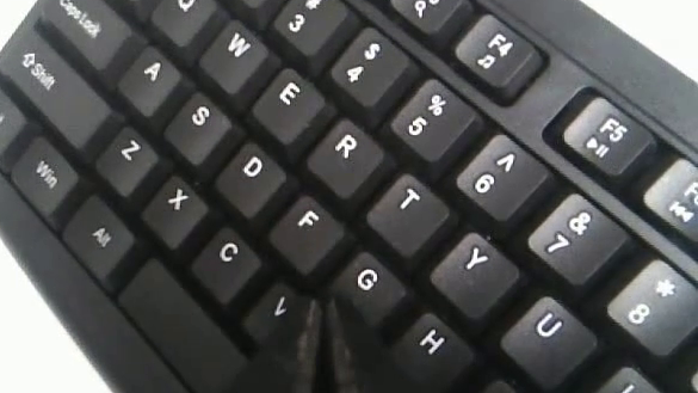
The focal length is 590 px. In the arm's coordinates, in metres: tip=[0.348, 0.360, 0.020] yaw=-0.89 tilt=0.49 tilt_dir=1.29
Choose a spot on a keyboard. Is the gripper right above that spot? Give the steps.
Keyboard: pixel (216, 134)
Where the gripper would land: (339, 357)
Gap right in the image ~ -0.032 m
Gap up in the image ~ 0.052 m
Image right, in the arm's axes = (cos(yaw), sin(yaw)) = (cos(-0.89), sin(-0.89)) = (0.629, -0.777)
Image up, in the arm's axes = (-sin(yaw), cos(yaw)) = (0.777, 0.629)
Move = gap right * image right + gap up * image up = -0.032 * (0.629, -0.777) + 0.052 * (0.777, 0.629) = (0.020, 0.058) m
Target = tip + move = (0.348, 0.360) + (0.020, 0.058) = (0.368, 0.418) m
Length of the move = sqrt(0.020**2 + 0.058**2) = 0.061 m
Lined up (within 0.02 m)? 0.061 >= 0.02, so no
